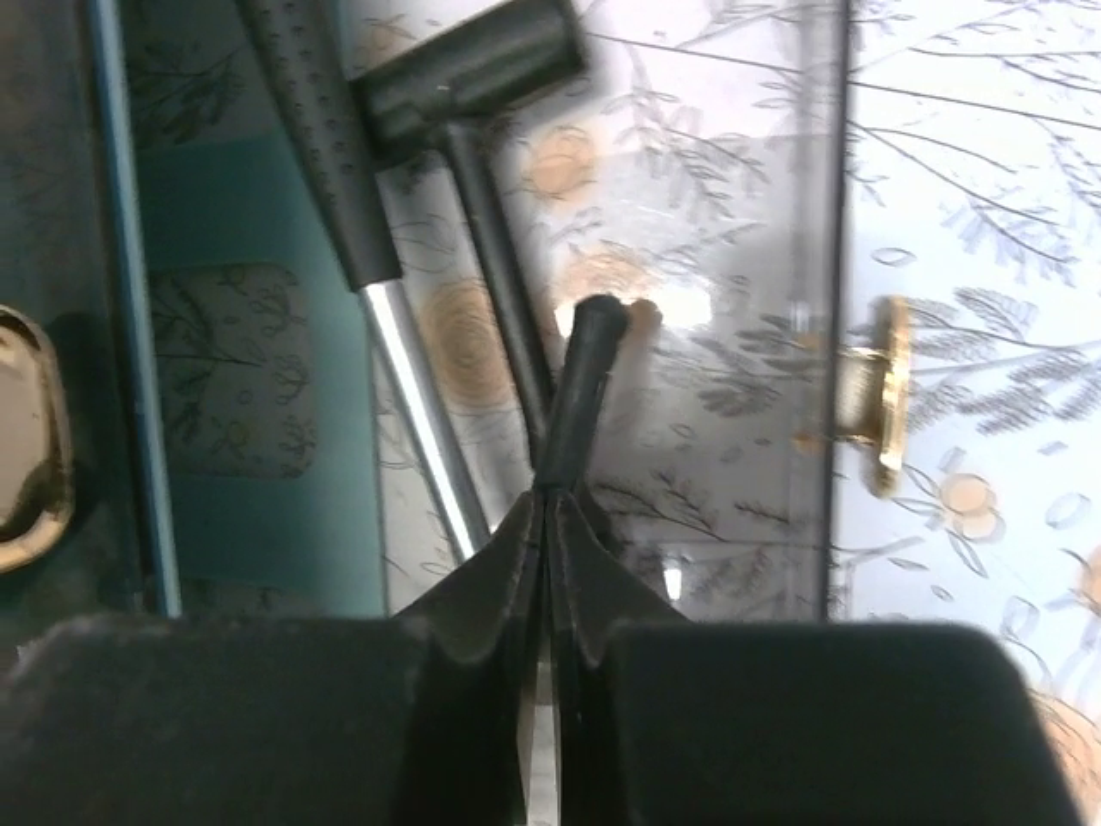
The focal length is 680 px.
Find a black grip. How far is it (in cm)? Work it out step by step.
Position in the image: (288, 30)
Edge pixels: (294, 148), (358, 123)
Span in the image = √((358 - 294)² + (148 - 123)²) = 69 px
Real span ≈ 1.6 cm
Distance from the camera = focal length · real span / span in the image = 680 · 1.6 / 69 = 15.8 cm
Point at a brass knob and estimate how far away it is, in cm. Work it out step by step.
Position in the image: (36, 439)
Edge pixels: (36, 326), (36, 556)
Span in the image = 556 - 326 = 230 px
Real span ≈ 3.5 cm
Distance from the camera = focal length · real span / span in the image = 680 · 3.5 / 230 = 10.3 cm
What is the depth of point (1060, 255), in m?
0.152
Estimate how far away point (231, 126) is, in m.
0.215
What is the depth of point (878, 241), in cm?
16.3
